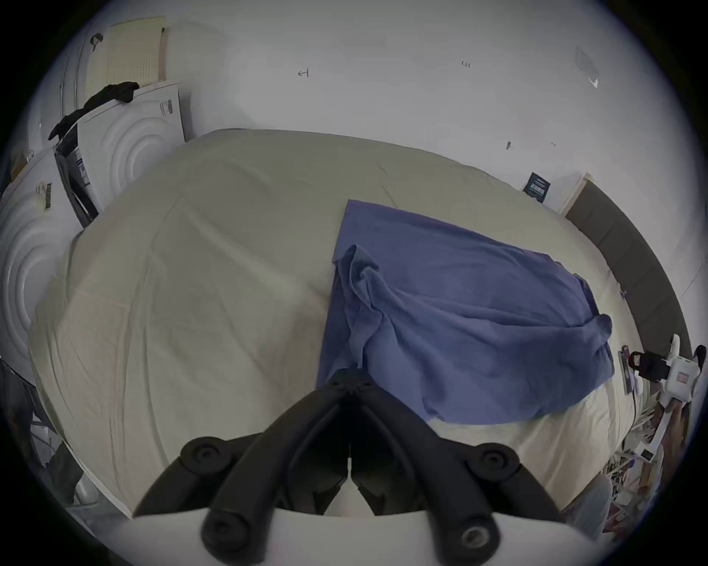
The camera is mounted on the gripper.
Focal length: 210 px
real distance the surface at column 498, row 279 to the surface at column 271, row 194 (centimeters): 40
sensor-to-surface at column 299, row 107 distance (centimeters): 67
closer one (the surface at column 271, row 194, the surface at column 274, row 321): surface at column 274, row 321
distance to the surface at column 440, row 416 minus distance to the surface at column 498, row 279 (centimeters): -12
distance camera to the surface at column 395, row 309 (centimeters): 20
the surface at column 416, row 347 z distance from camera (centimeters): 18
